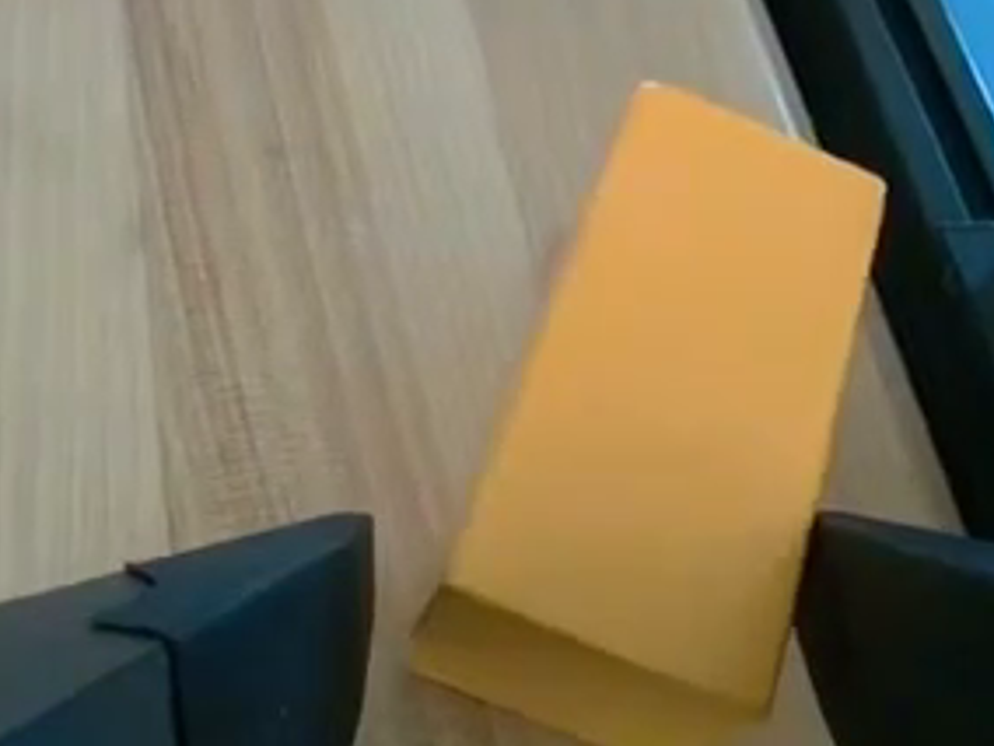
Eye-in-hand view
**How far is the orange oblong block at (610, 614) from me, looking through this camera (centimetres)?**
11 cm.

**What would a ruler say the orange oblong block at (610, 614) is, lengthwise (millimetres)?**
73 mm.

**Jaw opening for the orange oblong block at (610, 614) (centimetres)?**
3 cm.

